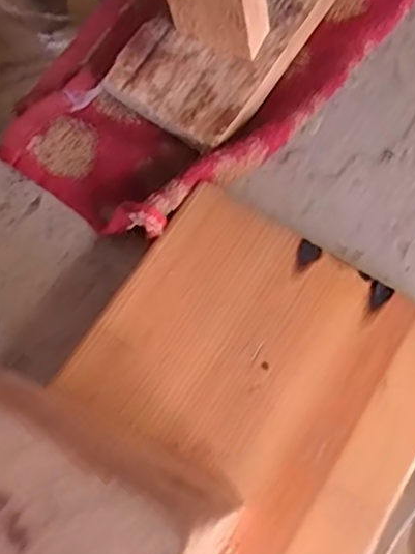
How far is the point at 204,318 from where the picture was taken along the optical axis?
27.9 cm

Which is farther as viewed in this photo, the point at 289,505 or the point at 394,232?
the point at 394,232

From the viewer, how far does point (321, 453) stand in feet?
0.845

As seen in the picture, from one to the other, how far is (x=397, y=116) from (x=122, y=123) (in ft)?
0.462

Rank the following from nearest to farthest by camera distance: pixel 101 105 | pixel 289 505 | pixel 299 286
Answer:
pixel 289 505 → pixel 299 286 → pixel 101 105

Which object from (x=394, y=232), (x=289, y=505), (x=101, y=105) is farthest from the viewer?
(x=101, y=105)

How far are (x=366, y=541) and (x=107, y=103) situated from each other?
23.6 cm

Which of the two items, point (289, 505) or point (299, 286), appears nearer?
point (289, 505)

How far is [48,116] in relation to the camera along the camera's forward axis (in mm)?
331

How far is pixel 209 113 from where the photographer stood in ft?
1.039

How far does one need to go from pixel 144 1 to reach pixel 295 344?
0.217m

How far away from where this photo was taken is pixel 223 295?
0.281m

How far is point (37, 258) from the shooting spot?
322 millimetres

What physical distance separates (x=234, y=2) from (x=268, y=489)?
20.0cm

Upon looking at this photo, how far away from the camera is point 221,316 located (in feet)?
0.914

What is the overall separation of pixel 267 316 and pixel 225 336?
1.9 centimetres

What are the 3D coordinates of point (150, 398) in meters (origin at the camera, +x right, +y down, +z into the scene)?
(-0.022, 0.048, 0.269)

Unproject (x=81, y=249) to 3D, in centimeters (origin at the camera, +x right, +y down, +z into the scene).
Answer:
(-5.9, -1.4, 32.1)

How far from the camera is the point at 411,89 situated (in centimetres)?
33.3

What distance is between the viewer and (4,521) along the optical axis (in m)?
0.076

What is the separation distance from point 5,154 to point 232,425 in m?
0.173

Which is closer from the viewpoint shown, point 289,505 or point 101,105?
point 289,505

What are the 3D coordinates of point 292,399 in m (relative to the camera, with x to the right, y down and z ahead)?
(0.034, 0.049, 0.265)
